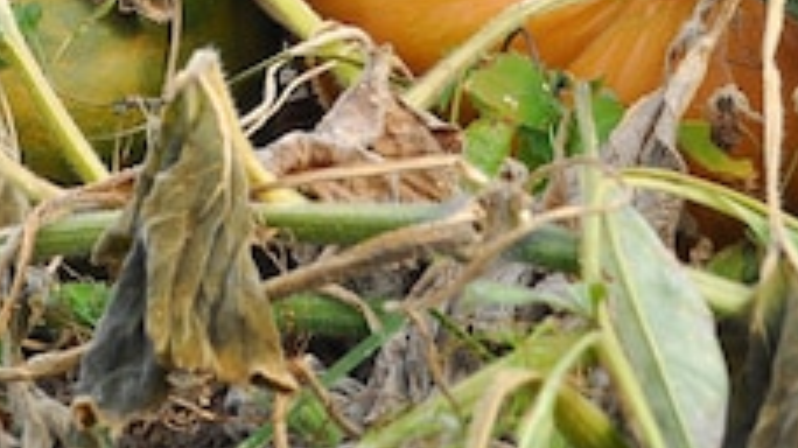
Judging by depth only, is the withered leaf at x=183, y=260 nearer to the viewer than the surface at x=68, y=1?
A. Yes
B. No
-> A. Yes
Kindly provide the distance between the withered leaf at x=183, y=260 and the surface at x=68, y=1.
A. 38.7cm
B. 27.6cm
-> A. 38.7cm
